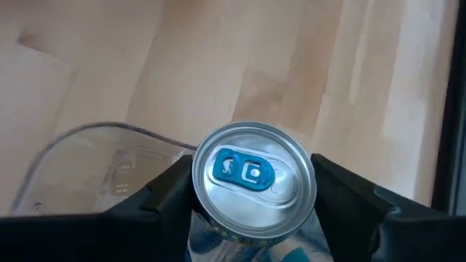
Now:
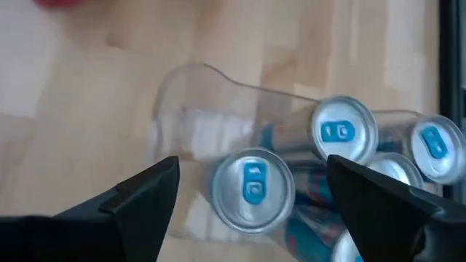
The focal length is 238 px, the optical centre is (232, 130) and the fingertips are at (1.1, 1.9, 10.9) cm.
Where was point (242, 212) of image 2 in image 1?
out of view
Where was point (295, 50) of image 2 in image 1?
[284, 81]
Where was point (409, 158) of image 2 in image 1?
out of view
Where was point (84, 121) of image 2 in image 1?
out of view
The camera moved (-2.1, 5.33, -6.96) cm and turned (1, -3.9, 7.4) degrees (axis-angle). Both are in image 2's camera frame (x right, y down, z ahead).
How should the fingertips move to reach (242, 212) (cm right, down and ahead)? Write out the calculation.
Match in image 1: out of view, so can't triangulate
Estimated depth ≈ 14.1 cm
Right of the camera = (x - centre x) × depth / focal length = (242 - 232) × 14.1 / 238 = 0.6 cm
Down from the camera = (y - centre y) × depth / focal length = (212 - 130) × 14.1 / 238 = 4.9 cm
Offset = (right, down, depth) - fingertips = (0.6, 4.9, 14.1) - (1.1, 1.9, 10.9) = (-0.5, 3.0, 3.2) cm
Between the fingers? no
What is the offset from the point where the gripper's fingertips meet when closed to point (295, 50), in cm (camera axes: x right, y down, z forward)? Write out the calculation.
Match in image 1: (284, 81)
Lens distortion: small
Without the rotation = (284, 81) rotated by (-1, 3.9, -7.4) degrees = (294, 77)
Disparity in y = 77 - 50 = 27 px
Pixels from centre = 77 - 130 = -53 px
Depth = (focal length × move down - pixels from centre × move ahead) / disparity = (238 × 5.33 - (-53) × (-6.96)) / 27 = (1268.54 - 368.88) / 27 = 899.66 / 27 = 33.3 cm
Right of the camera ≈ 9.0 cm
Down from the camera ≈ -11.3 cm
Offset = (right, down, depth) - fingertips = (9.0, -11.3, 33.3) - (1.1, 1.9, 10.9) = (7.9, -13.2, 22.4) cm
Between the fingers? no
